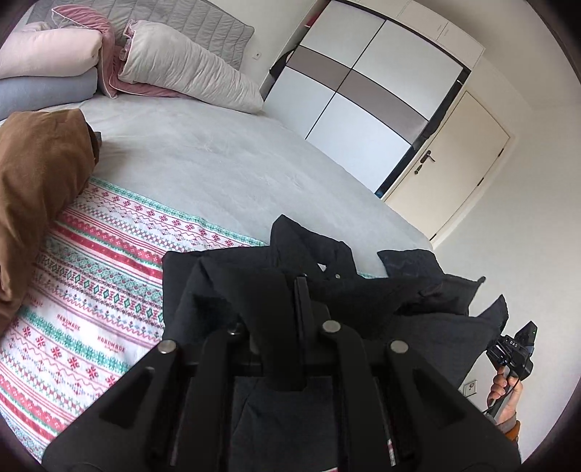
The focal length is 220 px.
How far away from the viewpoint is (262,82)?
205.0cm

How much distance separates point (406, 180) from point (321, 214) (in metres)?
2.006

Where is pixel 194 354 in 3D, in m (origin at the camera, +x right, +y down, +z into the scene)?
(-0.033, 0.046, 0.071)

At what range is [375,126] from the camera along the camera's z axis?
1.818 meters

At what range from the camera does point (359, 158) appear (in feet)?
6.502

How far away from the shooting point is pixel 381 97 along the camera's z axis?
5.573 feet

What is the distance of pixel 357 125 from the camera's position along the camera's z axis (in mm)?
1890

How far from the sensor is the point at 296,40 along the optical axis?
1.813 metres

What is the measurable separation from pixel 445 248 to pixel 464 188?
0.741 metres

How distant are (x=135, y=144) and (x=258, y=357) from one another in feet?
2.140

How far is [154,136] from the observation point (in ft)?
1.867

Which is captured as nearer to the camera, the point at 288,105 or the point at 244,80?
the point at 244,80

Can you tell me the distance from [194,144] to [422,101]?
2050 mm

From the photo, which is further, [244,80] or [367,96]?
[367,96]

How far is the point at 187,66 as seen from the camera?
0.764 metres

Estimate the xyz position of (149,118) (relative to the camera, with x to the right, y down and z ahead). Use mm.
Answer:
(-483, -413, 631)

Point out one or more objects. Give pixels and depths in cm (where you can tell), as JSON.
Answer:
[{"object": "door", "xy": [454, 167], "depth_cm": 188.6}, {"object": "brown garment", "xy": [36, 181]}, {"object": "black button-up garment", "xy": [224, 290]}, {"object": "wardrobe", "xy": [363, 109], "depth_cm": 181.7}]
